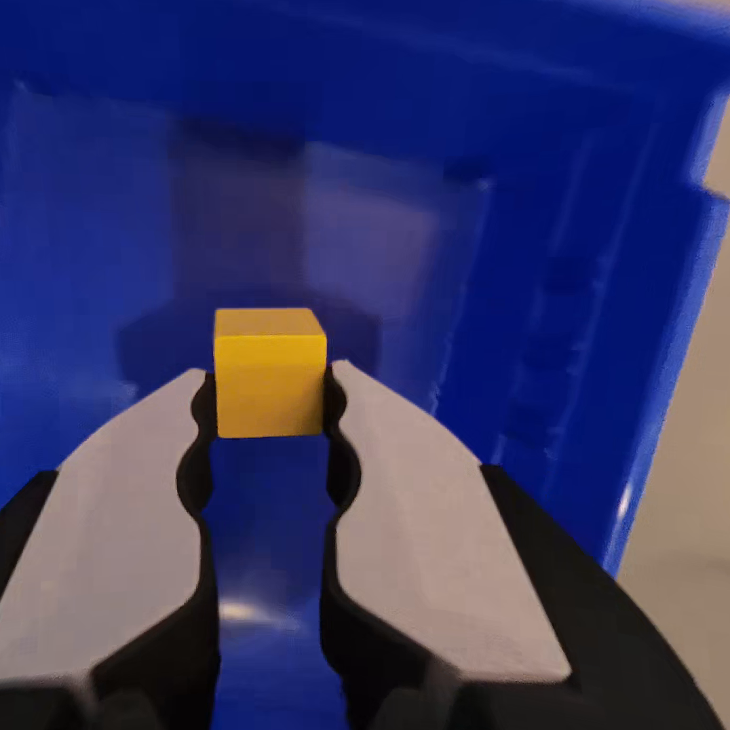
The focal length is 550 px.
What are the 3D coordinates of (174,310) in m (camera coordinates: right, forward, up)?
(-0.077, 0.207, 0.021)

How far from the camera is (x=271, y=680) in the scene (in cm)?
23.1

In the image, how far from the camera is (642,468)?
13.8 cm

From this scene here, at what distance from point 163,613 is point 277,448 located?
0.158 m

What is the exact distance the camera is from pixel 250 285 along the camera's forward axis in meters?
0.212

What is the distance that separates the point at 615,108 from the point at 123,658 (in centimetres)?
17.1

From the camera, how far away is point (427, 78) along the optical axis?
0.521 feet

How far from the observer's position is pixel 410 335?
228mm

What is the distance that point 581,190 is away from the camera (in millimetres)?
176

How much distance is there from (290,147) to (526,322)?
108mm

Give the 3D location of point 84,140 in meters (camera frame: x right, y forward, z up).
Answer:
(-0.106, 0.193, 0.083)

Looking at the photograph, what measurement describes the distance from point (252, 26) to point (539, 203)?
104 millimetres

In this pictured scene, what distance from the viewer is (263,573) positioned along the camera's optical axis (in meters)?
0.225

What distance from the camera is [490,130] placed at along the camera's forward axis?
18.5 centimetres

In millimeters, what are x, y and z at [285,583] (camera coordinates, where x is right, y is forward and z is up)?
(-36, 228, -96)

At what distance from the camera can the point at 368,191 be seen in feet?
0.717
